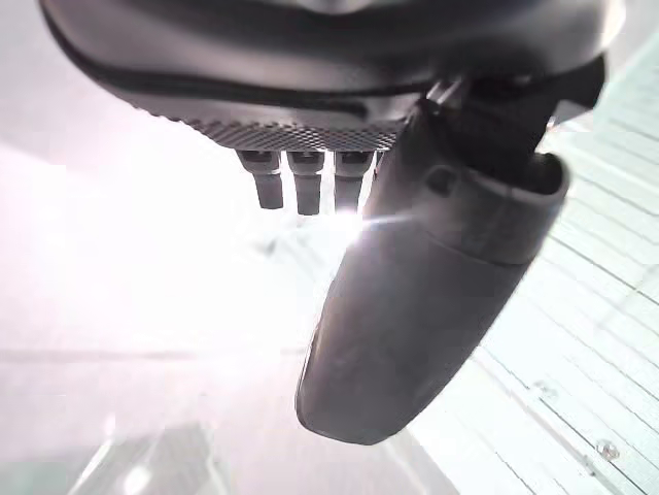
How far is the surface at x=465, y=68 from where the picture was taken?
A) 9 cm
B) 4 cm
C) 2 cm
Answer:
B
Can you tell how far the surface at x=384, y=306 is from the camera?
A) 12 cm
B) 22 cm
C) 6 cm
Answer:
C
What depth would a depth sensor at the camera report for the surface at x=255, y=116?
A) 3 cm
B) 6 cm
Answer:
B
